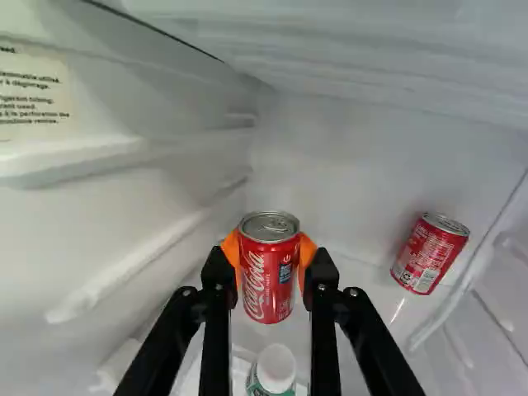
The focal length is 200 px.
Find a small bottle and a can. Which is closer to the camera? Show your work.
Small bottle: pixel (272, 374), depth ≈ 19.4 cm
Can: pixel (437, 239), depth ≈ 23.9 cm
Comparison: 19.4 < 23.9
Answer: small bottle
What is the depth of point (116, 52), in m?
0.101
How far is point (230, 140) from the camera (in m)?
0.245
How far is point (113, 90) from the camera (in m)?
0.106
